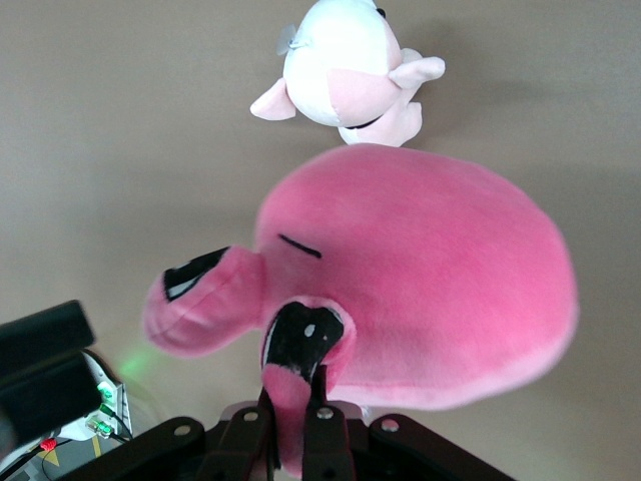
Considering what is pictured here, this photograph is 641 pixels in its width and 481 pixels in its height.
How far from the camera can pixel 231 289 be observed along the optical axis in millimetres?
170

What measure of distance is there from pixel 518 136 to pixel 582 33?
0.105 m

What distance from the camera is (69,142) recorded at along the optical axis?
686 millimetres

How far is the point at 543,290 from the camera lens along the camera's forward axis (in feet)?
0.616

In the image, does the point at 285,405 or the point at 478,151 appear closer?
the point at 285,405

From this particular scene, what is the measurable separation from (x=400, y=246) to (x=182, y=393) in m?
0.748

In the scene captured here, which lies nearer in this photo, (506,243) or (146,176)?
(506,243)

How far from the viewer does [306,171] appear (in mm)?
216

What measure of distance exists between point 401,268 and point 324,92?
0.644 ft

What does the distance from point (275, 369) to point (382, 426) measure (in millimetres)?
41

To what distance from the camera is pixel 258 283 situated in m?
0.178

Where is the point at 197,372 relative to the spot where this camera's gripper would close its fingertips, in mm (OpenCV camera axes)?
(-231, 192, 583)

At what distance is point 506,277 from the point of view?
0.613ft

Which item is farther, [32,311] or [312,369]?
[32,311]

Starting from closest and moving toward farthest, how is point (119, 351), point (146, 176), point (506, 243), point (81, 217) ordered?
point (506, 243) → point (146, 176) → point (81, 217) → point (119, 351)

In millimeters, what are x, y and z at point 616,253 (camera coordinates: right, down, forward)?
(315, 12, 412)

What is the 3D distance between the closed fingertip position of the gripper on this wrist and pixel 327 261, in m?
0.055

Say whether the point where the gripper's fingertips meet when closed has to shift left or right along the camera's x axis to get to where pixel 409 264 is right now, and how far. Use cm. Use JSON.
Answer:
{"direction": "right", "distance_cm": 5.1}

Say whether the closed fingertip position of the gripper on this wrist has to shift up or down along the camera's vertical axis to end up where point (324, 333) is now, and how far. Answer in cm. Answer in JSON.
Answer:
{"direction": "up", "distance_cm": 2.6}

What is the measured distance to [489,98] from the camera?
414 mm

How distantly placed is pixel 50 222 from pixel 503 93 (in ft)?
2.754

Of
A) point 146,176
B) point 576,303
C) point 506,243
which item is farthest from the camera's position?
point 146,176

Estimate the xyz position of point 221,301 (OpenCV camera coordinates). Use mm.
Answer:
(-44, 26, 168)

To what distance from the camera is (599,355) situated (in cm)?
45.1

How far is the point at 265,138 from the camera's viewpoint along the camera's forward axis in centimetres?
53.3

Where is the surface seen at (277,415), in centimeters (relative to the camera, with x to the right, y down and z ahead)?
(-1.5, 5.7, 12.6)

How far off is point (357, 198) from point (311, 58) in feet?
0.562
